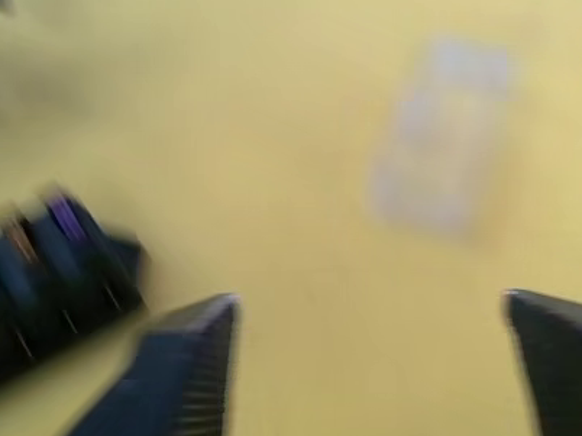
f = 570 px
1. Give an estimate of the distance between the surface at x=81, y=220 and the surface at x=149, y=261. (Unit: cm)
2.7 cm.
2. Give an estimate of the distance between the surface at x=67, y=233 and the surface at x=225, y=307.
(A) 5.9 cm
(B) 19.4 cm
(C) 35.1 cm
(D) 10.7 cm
(D)
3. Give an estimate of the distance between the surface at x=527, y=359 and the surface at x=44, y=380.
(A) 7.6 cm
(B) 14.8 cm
(B)
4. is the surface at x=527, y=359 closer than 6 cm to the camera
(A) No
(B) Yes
(A)
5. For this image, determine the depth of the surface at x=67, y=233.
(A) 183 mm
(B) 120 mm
(A)
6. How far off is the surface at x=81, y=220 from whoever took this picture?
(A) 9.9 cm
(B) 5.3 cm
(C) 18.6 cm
(C)
